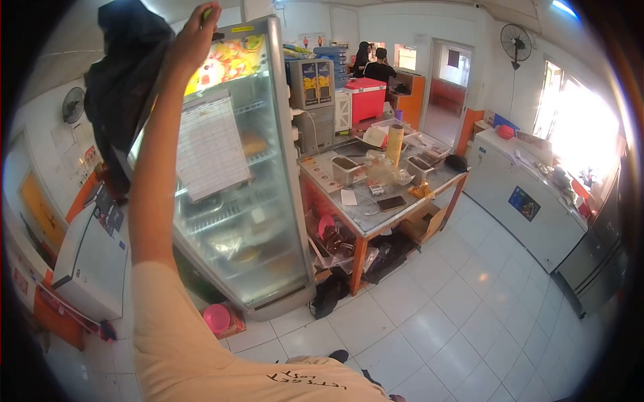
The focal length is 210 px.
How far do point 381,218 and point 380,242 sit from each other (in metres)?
0.722

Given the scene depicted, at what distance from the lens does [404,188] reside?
1189 millimetres

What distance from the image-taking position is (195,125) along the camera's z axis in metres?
0.452

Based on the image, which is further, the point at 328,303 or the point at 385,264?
the point at 385,264

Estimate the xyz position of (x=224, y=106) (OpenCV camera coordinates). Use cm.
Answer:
(-24.8, -25.4, 46.2)

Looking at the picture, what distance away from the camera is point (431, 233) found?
64.38 inches

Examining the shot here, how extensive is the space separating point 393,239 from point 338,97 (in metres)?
1.267

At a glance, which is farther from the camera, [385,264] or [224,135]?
[385,264]

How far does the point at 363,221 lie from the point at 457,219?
1495 mm

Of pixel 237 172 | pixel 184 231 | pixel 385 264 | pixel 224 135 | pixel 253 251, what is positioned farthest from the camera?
pixel 385 264

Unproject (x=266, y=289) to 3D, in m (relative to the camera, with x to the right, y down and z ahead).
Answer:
(-0.324, 0.542, 1.173)

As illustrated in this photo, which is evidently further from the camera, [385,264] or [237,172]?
[385,264]

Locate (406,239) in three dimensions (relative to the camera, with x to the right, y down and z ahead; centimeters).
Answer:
(76.6, 31.9, 165.4)

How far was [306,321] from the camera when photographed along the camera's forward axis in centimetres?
133.8

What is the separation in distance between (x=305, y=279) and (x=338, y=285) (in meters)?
0.401

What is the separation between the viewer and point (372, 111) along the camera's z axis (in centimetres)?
188.3

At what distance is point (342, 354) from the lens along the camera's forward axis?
112.1cm

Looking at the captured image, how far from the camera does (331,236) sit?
1.696m

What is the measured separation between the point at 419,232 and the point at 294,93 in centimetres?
151.7

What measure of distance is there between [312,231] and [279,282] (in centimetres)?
56.4

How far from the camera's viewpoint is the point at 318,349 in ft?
3.787

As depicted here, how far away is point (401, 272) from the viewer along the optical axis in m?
1.522

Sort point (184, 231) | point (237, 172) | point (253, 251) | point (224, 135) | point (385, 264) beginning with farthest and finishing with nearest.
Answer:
point (385, 264) → point (253, 251) → point (184, 231) → point (237, 172) → point (224, 135)
